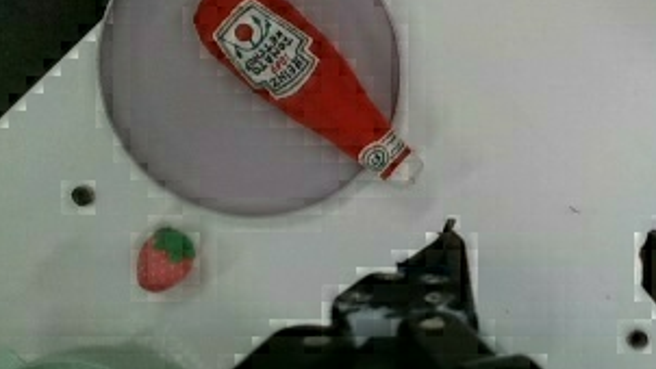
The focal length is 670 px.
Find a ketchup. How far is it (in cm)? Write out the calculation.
Location: (303, 79)
Opposite edges: (285, 111), (341, 56)
Apparent size = √((341 - 285)² + (111 - 56)²) = 78 px
Actual size ≈ 5.9 cm
Distance from the camera = focal length × actual size / apparent size = 670 × 5.9 / 78 = 50.7 cm
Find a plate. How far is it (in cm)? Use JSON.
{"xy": [174, 155], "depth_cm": 53.8}
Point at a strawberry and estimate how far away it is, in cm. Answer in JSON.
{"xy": [164, 257], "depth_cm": 52.6}
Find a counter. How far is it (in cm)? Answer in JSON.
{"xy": [609, 81], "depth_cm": 55.2}
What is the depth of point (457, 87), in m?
0.551
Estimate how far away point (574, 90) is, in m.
0.551
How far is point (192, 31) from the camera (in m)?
0.527
